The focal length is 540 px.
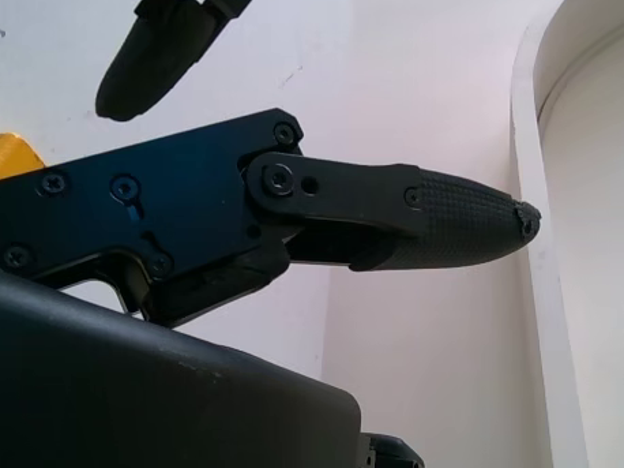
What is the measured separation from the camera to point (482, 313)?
61.2 cm

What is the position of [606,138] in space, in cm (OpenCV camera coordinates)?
(37.4, -12.1, 67.9)

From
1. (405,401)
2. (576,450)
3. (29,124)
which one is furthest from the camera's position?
(405,401)

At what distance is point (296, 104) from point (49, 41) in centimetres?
38.3

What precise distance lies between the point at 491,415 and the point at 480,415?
0.44 inches

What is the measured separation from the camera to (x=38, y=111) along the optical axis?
0.826ft

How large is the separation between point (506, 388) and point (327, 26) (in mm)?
541

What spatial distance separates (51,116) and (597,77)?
2.329ft

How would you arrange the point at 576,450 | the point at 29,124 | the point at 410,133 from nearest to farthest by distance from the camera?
the point at 29,124
the point at 576,450
the point at 410,133

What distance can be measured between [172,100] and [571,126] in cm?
55.1

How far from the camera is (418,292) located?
64.7 centimetres

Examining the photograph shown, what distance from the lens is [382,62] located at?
0.902m

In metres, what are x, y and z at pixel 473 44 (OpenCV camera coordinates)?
(0.257, -0.301, 0.865)

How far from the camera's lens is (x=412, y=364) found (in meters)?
0.609

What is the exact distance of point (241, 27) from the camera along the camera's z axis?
49.1 cm

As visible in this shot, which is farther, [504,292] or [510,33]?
[510,33]

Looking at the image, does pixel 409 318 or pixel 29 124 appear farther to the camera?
pixel 409 318

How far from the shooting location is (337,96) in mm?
799

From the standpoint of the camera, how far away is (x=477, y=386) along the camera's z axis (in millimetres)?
575

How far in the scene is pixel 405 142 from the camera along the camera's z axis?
0.805m

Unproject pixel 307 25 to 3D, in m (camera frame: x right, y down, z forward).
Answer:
(-0.006, -0.262, 0.689)

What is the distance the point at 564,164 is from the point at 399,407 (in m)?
0.371
